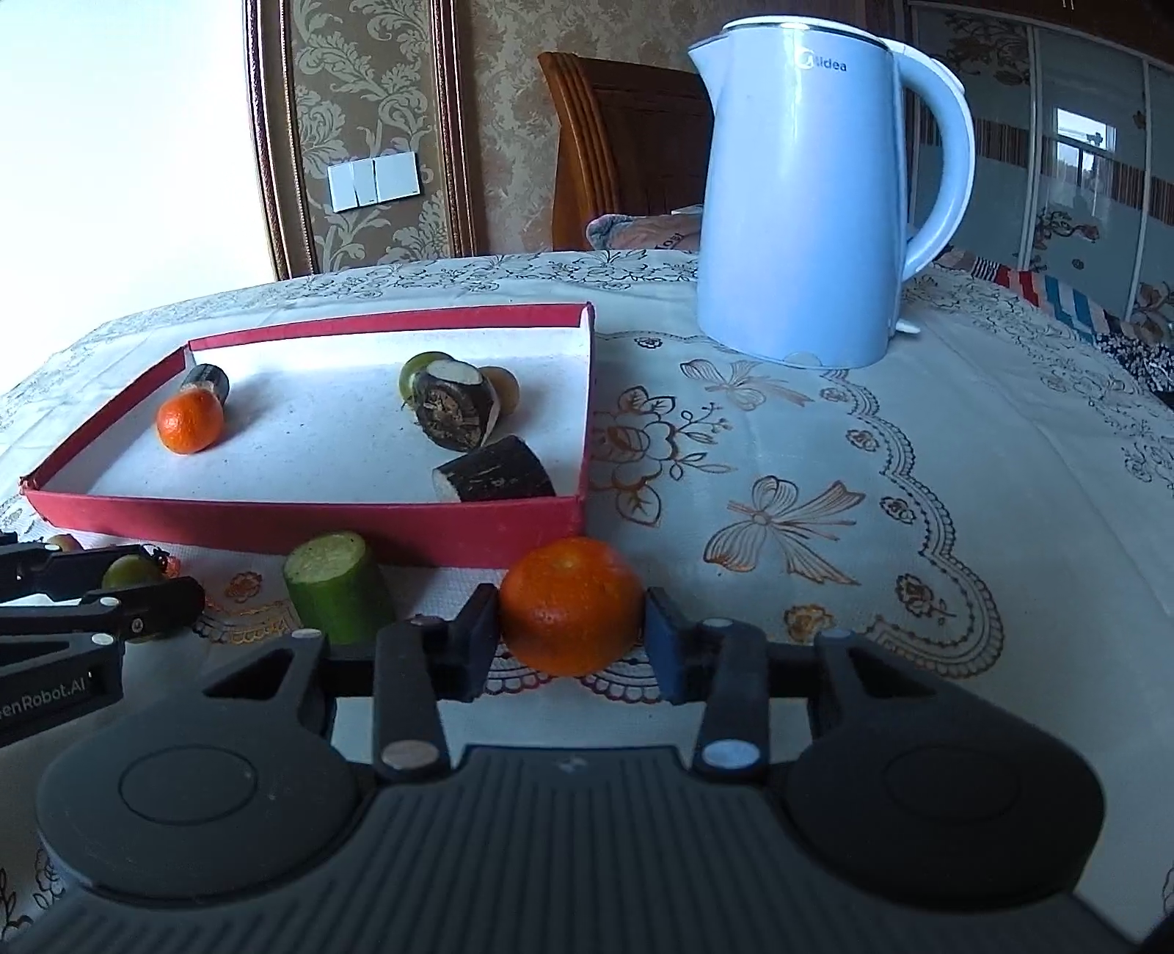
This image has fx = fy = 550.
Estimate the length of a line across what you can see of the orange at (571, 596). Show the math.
Actual size ≈ 3.6 cm
Endpoints: (571, 538), (571, 676)
Size in pixels = 676 - 538 = 138 px
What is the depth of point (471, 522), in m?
0.179
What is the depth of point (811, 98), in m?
0.250
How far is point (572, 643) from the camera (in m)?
0.126
